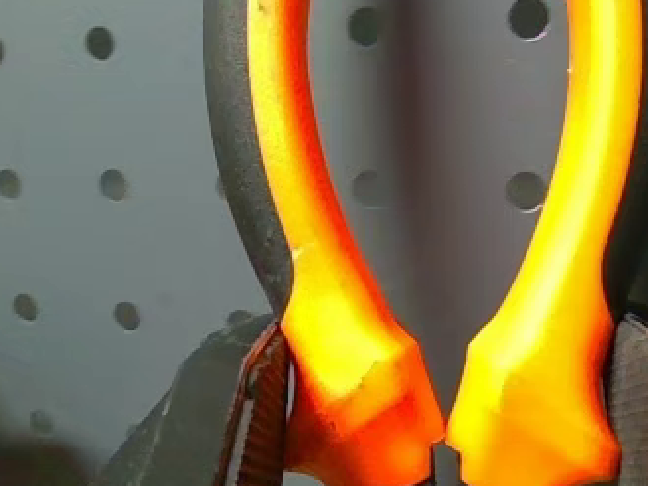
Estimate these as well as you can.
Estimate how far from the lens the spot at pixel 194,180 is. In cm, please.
13.7 centimeters.
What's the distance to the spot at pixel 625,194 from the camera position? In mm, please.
83 millimeters.
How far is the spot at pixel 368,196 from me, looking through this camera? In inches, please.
5.1 inches.
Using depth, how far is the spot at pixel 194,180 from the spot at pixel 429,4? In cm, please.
4.9 centimeters.
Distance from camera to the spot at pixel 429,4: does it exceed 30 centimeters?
No.
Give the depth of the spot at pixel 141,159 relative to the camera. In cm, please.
14.1 centimeters.
